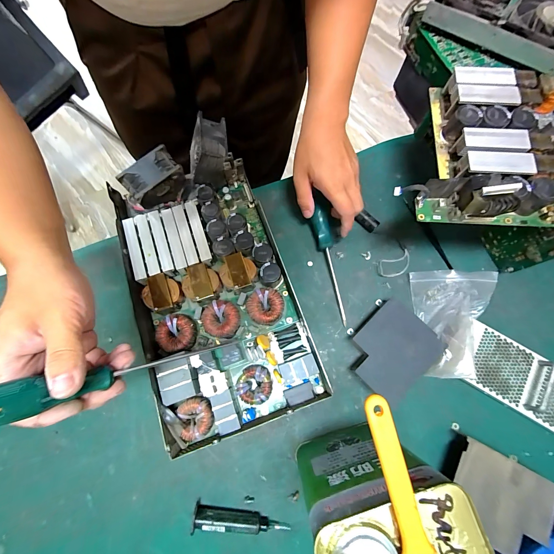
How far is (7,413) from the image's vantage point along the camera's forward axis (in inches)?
6.89

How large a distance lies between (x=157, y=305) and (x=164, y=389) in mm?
107

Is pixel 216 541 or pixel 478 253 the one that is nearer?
pixel 216 541

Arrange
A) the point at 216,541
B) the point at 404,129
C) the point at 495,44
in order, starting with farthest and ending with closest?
the point at 404,129, the point at 495,44, the point at 216,541

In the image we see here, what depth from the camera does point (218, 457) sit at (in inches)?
13.87

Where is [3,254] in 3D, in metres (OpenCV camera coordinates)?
(-0.224, -0.019, 0.224)

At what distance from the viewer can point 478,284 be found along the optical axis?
0.404 m

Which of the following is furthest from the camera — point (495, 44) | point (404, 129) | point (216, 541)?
point (404, 129)

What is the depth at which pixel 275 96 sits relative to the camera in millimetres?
519

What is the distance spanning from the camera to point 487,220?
30.2cm

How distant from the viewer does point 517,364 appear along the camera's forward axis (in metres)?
0.371

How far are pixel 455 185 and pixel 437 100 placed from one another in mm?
140

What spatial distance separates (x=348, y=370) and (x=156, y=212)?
35.8cm

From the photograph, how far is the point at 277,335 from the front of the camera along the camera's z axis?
0.378 m

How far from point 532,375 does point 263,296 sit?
0.379 m

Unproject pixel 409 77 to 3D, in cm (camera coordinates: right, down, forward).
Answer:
(22.7, -34.2, 46.9)

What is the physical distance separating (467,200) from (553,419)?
1.025 ft

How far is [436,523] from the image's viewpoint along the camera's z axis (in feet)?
0.627

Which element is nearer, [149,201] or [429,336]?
[429,336]

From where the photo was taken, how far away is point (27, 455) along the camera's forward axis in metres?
0.354

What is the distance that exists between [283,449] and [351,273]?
26.3 centimetres

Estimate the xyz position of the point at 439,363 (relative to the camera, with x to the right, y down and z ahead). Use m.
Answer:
(0.217, 0.116, 0.365)
